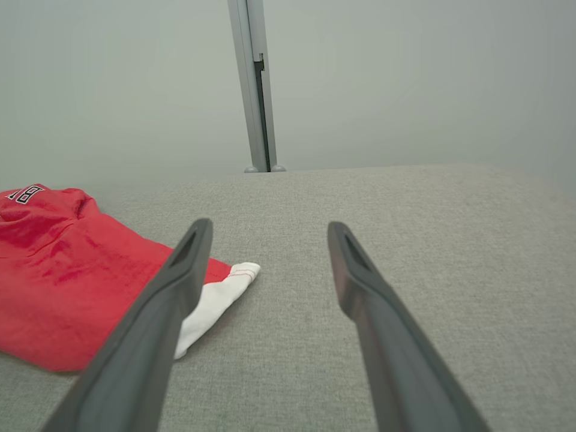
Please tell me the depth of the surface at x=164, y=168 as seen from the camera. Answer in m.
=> Approximately 0.765 m.
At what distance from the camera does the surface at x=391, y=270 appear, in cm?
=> Approximately 25.3 cm.
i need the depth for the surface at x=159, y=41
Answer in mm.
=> Approximately 600 mm.
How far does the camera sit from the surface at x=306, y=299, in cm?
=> Approximately 23.2 cm.
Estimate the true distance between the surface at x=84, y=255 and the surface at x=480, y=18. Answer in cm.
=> Approximately 72.5 cm.
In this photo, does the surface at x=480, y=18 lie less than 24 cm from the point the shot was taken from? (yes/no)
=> No.
